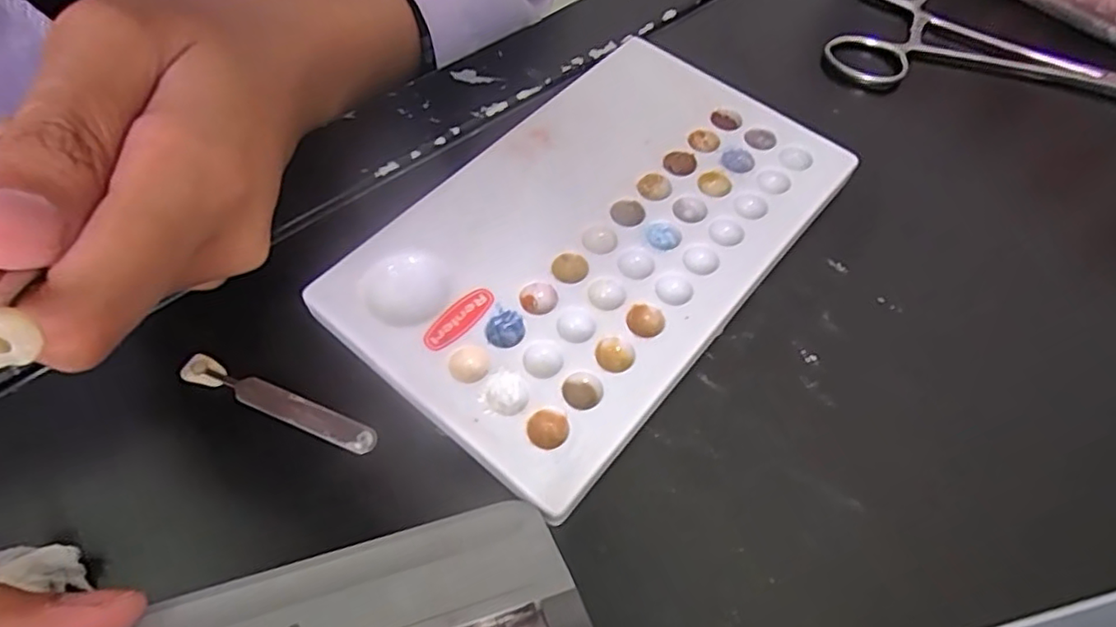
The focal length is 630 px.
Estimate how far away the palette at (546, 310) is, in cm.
19.3
